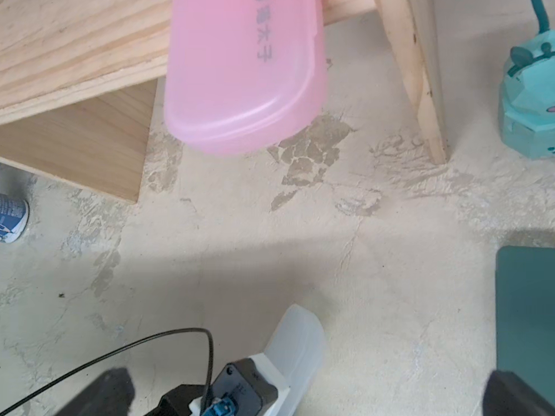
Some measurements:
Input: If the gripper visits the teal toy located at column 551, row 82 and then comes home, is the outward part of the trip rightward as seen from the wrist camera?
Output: Yes
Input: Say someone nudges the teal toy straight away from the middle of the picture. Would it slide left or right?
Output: Right
